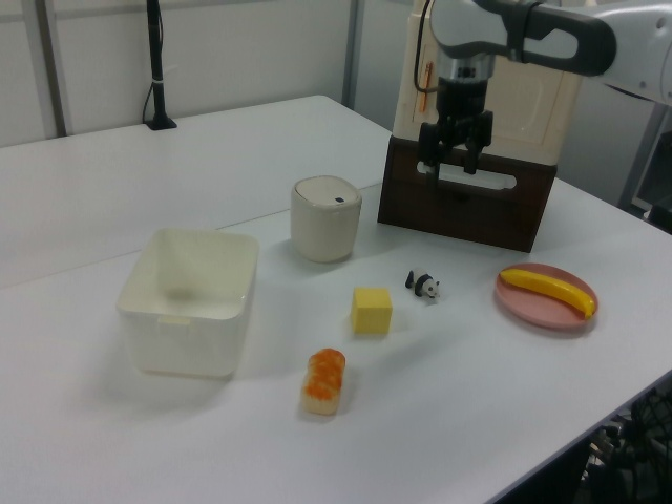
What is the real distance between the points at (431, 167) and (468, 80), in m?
0.14
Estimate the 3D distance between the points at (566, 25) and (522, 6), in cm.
6.6
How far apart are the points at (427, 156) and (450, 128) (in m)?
0.06
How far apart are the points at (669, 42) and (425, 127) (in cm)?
39.0
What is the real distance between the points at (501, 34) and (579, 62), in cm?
10.3
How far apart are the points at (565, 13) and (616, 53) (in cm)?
7.5
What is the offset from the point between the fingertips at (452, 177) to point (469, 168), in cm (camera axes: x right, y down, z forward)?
3.4, -1.8, 2.0
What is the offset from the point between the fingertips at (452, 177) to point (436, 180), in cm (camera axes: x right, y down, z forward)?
-3.2, 0.8, -4.0
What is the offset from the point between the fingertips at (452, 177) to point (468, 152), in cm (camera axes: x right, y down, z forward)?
3.0, -4.4, 1.2
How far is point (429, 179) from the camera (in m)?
1.02
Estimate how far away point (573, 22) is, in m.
0.69
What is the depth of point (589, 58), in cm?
68.7
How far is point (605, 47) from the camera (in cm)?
67.4
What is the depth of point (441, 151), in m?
1.00
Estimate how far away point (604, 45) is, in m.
0.67
